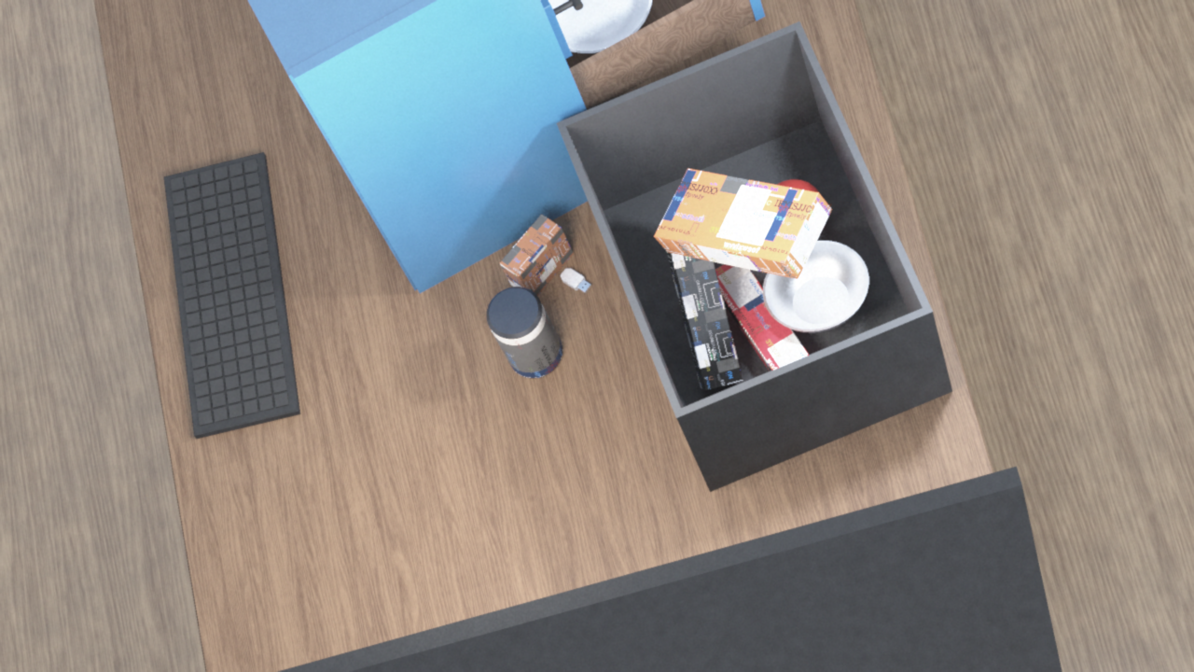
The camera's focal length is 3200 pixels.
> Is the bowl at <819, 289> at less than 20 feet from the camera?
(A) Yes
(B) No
A
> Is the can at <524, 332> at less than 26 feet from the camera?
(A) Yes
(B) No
A
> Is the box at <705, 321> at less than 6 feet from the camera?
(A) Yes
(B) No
B
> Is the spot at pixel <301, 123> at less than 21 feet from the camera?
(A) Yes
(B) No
A
